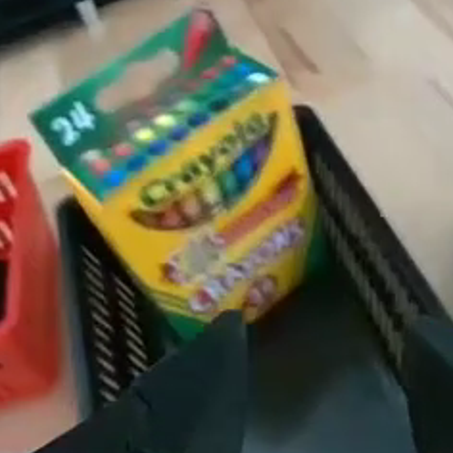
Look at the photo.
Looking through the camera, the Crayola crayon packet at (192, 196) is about 0.198 meters away.
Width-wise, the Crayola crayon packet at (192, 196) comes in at 0.074 meters.
